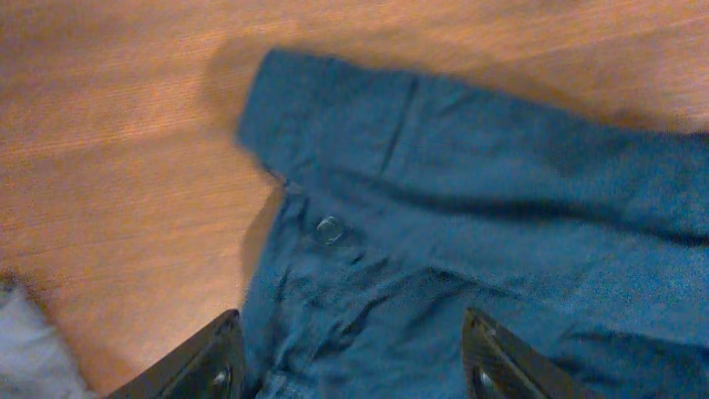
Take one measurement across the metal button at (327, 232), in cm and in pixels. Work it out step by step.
Real span: about 2.2 cm
Opposite edges: (319, 241), (339, 220)
Apparent span = sqrt((339 - 319)^2 + (241 - 220)^2) = 29 px
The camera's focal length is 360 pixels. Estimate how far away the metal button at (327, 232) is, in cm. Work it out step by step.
Distance = focal length * real span / apparent span = 360 * 2.2 / 29 = 27.3 cm
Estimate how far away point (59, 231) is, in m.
0.273
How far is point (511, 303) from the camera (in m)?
0.261
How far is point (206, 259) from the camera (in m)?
0.275
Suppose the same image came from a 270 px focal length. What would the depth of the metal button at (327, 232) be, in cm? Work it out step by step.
Distance = focal length * real span / apparent span = 270 * 2.2 / 29 = 20.5 cm
